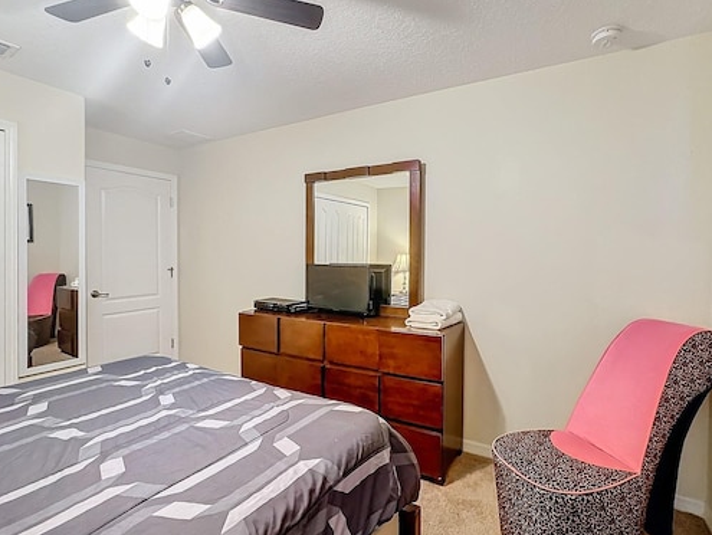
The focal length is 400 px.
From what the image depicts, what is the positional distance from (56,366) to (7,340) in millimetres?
408

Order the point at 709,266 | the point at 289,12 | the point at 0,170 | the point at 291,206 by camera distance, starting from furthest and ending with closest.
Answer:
the point at 291,206 > the point at 0,170 > the point at 709,266 > the point at 289,12

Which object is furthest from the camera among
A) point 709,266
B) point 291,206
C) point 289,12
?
point 291,206

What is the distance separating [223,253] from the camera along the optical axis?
12.8ft

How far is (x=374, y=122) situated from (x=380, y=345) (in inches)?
64.8

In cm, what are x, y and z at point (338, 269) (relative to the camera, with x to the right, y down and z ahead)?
(-13, 1, 300)

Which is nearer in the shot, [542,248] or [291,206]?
[542,248]

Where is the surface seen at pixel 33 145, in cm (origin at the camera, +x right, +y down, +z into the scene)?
(-211, -80, 260)

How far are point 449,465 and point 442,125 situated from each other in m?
2.18

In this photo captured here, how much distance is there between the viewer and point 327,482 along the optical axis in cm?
115

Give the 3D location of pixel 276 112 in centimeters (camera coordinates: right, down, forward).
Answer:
(-62, -123, 312)

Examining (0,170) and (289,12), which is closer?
(289,12)

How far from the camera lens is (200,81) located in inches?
99.4

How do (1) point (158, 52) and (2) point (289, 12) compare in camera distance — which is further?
(1) point (158, 52)

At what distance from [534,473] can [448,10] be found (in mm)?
2012

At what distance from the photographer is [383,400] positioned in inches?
98.9

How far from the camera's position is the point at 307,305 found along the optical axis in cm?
314

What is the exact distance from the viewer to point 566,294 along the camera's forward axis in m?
2.37

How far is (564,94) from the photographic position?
2.31m

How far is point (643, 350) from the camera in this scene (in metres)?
1.84

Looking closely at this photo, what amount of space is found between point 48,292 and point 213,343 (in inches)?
60.2

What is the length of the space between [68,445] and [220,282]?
273cm

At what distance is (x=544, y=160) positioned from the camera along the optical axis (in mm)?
2393
